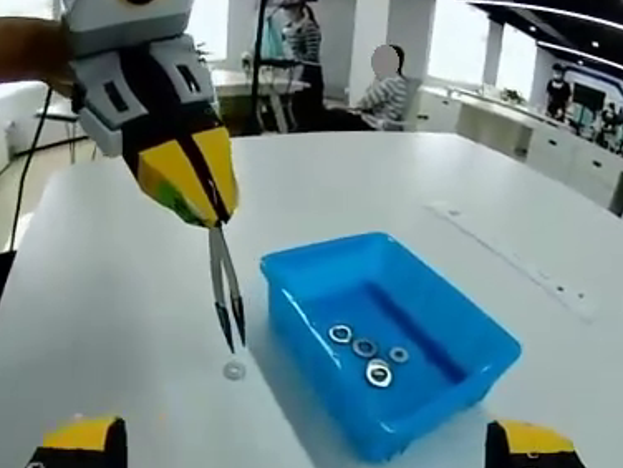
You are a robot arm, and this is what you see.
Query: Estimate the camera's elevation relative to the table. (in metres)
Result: 0.198 metres
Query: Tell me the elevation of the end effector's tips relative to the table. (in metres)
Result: 0.076 metres
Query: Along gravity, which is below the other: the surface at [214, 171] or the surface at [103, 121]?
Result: The surface at [214, 171]
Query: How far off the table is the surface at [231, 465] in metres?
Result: 0.000 metres
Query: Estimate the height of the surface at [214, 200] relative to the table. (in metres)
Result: 0.130 metres
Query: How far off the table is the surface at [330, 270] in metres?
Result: 0.026 metres
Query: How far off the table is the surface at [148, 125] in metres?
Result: 0.165 metres
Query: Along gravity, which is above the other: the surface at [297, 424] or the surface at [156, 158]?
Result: The surface at [156, 158]
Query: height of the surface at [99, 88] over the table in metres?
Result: 0.187 metres
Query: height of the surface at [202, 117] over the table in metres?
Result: 0.165 metres
